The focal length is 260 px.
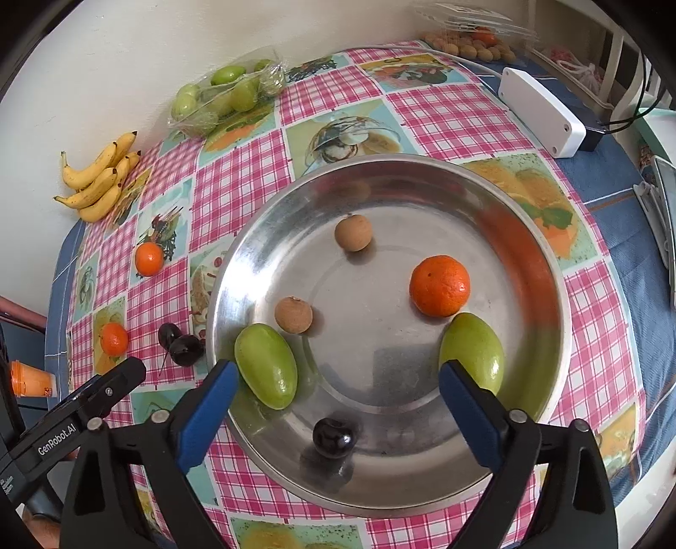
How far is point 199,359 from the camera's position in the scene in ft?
0.643

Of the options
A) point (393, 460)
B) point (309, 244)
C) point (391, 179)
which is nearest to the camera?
point (393, 460)

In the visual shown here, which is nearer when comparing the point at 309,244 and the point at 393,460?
the point at 393,460

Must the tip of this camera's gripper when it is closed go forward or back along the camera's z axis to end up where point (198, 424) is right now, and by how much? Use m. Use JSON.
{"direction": "back", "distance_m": 0.059}

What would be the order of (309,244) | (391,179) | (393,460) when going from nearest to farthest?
(393,460)
(391,179)
(309,244)

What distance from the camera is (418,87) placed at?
0.223 m

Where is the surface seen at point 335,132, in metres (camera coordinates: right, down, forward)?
(-0.001, -0.160, 0.228)

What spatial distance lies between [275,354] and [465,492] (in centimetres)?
13.9

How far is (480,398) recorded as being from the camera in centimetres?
7.8

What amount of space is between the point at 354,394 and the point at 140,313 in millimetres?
250

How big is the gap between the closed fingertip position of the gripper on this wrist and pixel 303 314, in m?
0.045

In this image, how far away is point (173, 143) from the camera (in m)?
0.335

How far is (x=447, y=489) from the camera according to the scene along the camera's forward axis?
0.102 metres

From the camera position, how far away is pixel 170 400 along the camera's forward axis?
0.631 ft

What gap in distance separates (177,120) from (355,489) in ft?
1.482

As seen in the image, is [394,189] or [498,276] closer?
[498,276]

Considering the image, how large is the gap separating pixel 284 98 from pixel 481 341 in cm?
36.1

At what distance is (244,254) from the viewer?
0.178 m

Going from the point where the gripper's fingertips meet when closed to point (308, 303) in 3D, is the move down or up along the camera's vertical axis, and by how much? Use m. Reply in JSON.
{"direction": "up", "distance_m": 0.027}

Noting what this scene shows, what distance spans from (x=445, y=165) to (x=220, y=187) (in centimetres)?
22.5

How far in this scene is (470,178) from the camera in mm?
145

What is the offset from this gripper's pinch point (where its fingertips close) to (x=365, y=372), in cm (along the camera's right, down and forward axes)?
(1.7, 1.7, 3.2)

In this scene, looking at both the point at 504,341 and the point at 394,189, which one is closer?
the point at 504,341

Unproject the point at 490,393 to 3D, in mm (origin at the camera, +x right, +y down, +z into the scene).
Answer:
(57, 39, 79)

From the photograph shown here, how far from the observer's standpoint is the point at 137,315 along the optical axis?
0.235 m

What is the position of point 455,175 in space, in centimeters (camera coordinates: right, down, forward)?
(8.0, -7.7, 15.0)

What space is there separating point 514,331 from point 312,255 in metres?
0.153
